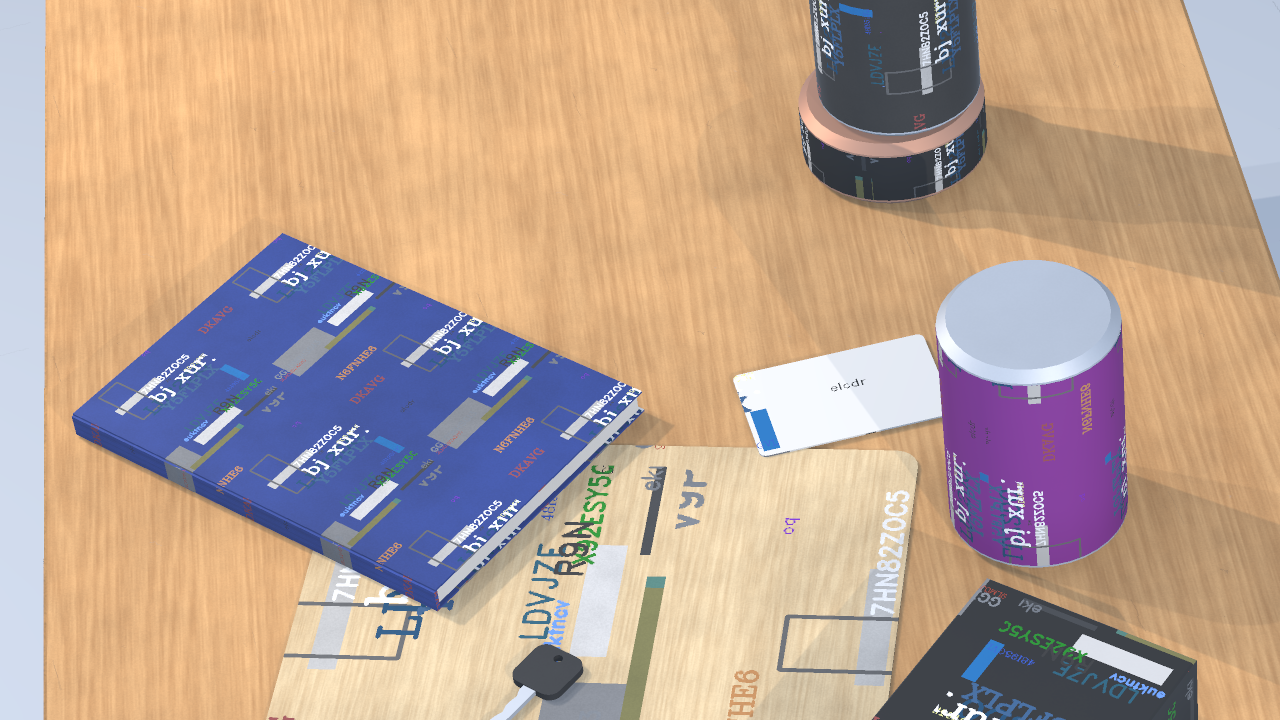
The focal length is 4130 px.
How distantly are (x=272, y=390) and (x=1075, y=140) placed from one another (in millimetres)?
389

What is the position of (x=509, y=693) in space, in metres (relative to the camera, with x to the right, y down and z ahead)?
(-0.053, 0.135, 1.674)

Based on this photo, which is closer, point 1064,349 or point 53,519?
point 1064,349

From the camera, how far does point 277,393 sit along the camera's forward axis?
1.807 m

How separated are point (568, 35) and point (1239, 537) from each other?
1.544 feet

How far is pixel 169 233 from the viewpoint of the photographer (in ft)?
6.291

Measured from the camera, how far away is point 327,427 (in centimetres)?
178.7

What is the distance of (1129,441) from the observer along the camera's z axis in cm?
174.7

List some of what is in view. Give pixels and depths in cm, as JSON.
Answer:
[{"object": "key", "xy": [542, 677], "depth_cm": 167.4}, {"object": "can", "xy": [1033, 412], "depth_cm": 163.4}]

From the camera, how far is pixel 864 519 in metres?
1.727

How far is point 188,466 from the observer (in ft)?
5.832

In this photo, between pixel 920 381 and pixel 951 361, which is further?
pixel 920 381

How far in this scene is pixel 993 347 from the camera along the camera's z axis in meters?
1.636

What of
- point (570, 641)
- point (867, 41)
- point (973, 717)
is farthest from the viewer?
point (867, 41)

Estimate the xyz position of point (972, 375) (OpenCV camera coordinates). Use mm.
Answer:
(131, 6, 1633)

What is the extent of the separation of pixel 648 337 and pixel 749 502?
0.390 feet

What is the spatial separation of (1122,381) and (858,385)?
0.161m

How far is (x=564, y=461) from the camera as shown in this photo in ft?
5.759
